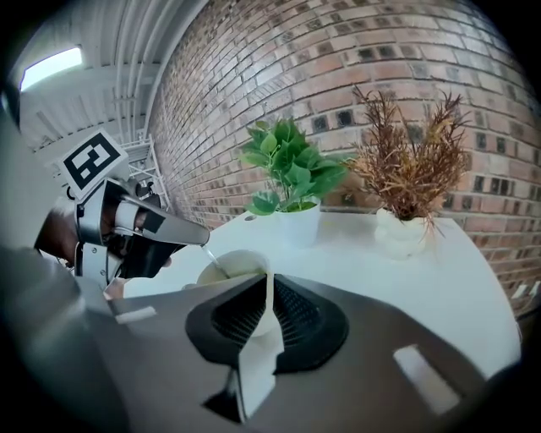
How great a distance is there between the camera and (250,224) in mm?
478

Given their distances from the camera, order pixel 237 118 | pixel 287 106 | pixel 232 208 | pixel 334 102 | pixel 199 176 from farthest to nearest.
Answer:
1. pixel 199 176
2. pixel 232 208
3. pixel 237 118
4. pixel 287 106
5. pixel 334 102

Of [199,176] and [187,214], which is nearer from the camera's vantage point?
[199,176]

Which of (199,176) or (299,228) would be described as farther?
(199,176)

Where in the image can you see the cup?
(233, 264)

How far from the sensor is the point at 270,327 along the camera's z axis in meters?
0.136

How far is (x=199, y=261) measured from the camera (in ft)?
1.017

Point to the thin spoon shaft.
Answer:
(215,262)

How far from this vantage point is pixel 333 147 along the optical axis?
0.330 metres

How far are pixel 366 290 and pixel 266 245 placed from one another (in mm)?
241

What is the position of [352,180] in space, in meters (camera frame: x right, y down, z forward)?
(0.237, -0.095, 0.334)

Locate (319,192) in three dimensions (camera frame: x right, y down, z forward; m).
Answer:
(0.107, -0.046, 0.277)

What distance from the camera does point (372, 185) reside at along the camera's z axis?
0.169 metres

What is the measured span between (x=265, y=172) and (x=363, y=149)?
1.170 ft

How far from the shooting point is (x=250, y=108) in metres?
0.420

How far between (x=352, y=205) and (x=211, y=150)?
0.750 meters

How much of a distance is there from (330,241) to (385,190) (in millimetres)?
165

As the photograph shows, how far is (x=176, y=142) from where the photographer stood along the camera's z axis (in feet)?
2.996

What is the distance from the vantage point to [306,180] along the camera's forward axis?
22.3 cm
